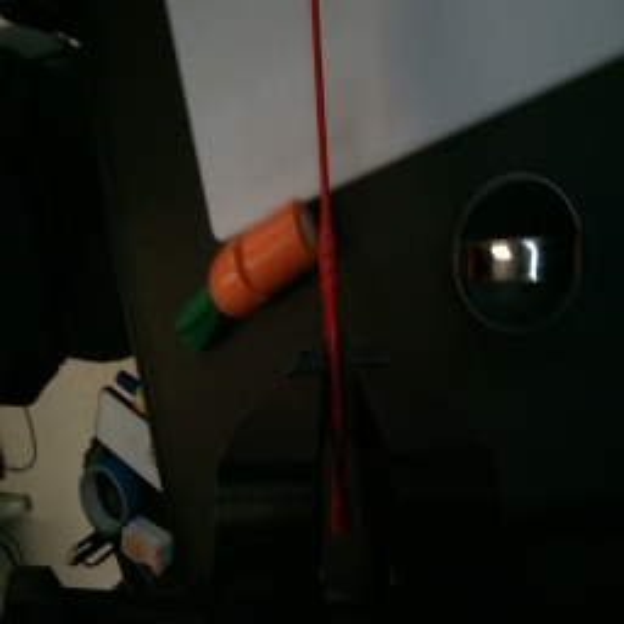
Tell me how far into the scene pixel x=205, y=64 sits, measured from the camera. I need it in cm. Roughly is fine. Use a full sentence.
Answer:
Seen from the camera, pixel x=205, y=64 lies at a depth of 27 centimeters.
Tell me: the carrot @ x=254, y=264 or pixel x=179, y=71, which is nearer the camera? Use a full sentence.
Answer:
Depth-wise, of the carrot @ x=254, y=264 and pixel x=179, y=71, the nearer is the carrot @ x=254, y=264.
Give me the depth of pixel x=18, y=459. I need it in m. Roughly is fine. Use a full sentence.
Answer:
The range from the camera to pixel x=18, y=459 is 1.36 meters.
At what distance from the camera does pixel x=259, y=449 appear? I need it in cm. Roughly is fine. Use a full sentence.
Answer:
Pixel x=259, y=449 appears at a camera distance of 8 centimeters.
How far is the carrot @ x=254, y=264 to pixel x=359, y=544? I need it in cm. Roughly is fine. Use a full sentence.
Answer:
The segment joining the carrot @ x=254, y=264 and pixel x=359, y=544 has a length of 16 centimeters.
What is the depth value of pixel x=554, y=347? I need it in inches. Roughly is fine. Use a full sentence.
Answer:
The range from the camera to pixel x=554, y=347 is 8 inches.
